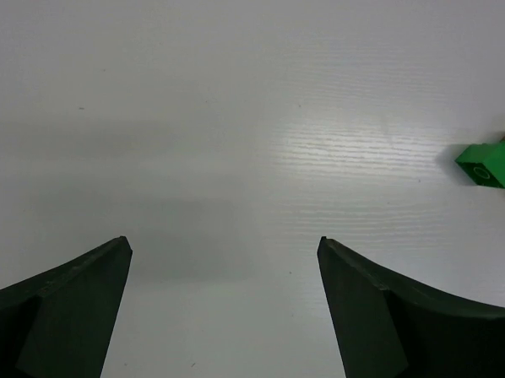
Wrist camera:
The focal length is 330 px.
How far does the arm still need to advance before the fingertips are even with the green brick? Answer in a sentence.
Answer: The green brick is 101mm ahead.
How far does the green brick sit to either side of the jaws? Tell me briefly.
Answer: About 193mm right.
